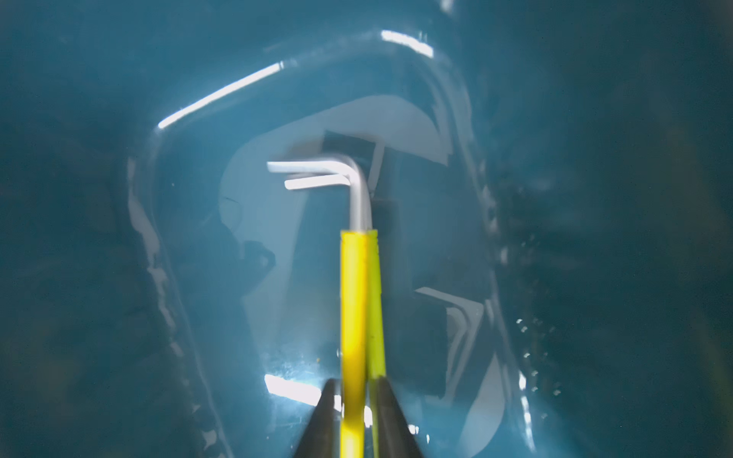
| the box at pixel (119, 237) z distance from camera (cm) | 10.1 |
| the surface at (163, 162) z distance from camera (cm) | 10.8 |
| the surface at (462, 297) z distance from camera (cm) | 10.1 |
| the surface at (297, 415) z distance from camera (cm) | 11.3 |
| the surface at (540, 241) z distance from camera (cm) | 8.3 |
